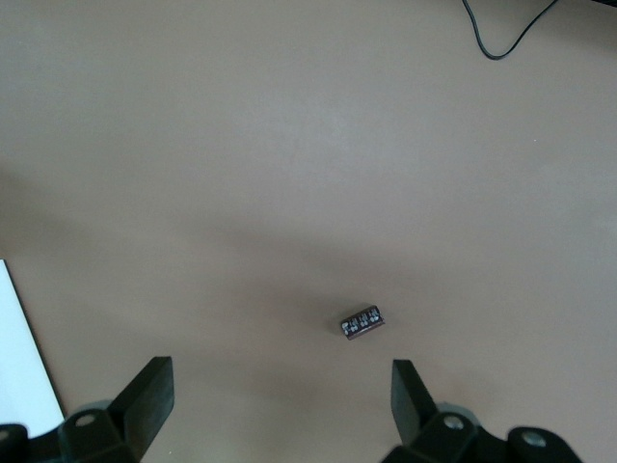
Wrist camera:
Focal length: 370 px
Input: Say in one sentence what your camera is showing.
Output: A small dark object with pale markings lies on a plain greyish-beige surface, with my two black gripper fingers at the bottom of the view.
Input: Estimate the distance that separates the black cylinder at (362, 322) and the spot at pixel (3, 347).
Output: The segment joining the black cylinder at (362, 322) and the spot at pixel (3, 347) has a length of 542mm.
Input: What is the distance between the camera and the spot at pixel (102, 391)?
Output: In this image, the depth of the spot at pixel (102, 391) is roughly 619mm.
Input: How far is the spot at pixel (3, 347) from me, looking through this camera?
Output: The camera's distance to the spot at pixel (3, 347) comes out to 558mm.
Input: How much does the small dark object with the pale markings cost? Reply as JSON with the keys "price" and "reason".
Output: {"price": null, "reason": "The photo doesn't show what it costs, so I can't tell."}
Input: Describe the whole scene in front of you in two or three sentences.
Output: I'm looking at a mostly bare, greyish-beige surface with a small dark object with pale markings lying on it. My black gripper fingers come in at the bottom left and bottom right, and part of a pale, flat, straight-edged object shows at the left edge. A thin dark cable loops in from the top right.
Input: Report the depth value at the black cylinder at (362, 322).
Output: From the viewpoint of this photo, the black cylinder at (362, 322) is 561mm away.
